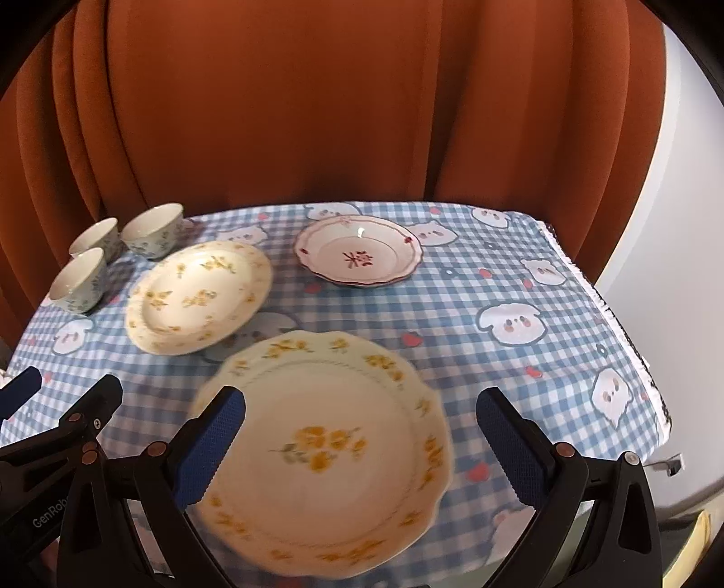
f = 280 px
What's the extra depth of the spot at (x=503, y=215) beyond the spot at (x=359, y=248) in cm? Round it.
About 12cm.
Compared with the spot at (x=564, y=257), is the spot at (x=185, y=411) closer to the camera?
Yes
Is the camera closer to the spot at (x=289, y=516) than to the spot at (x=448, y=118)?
Yes
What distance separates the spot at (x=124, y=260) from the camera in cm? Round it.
That's 40cm.
